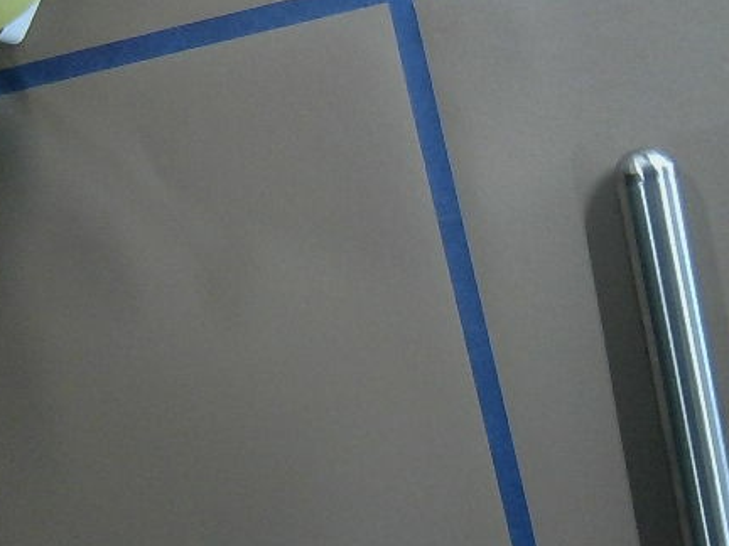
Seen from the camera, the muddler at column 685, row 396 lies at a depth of 30.0 centimetres.
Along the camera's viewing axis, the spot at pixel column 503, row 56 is 30.4 centimetres out.
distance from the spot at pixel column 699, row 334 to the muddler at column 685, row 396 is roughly 2.5 centimetres
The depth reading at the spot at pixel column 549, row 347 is 31.9 centimetres.
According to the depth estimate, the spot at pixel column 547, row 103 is 30.5 centimetres from the camera.
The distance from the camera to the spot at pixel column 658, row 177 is 28.8 centimetres.
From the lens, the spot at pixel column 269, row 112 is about 31.5 centimetres away.
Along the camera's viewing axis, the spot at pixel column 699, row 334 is 29.6 centimetres out.
